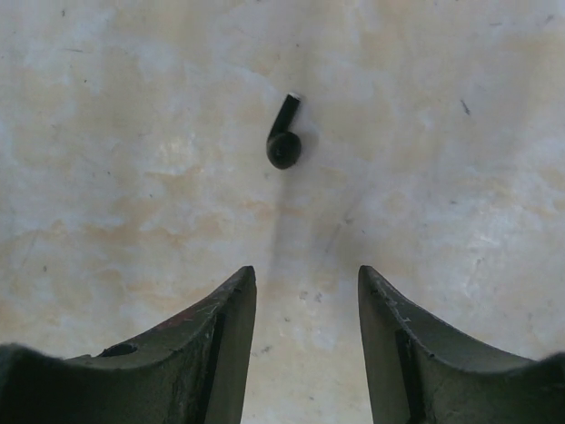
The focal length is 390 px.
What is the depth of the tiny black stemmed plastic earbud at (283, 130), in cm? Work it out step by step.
Real size ≈ 2.9 cm
Opposite edges: (283, 102), (283, 169)
Size in pixels = 169 - 102 = 67 px
Depth = focal length * real size / size in pixels = 390 * 2.9 / 67 = 16.9 cm
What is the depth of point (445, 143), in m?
0.165
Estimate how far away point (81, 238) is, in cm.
19.5
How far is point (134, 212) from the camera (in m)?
0.189
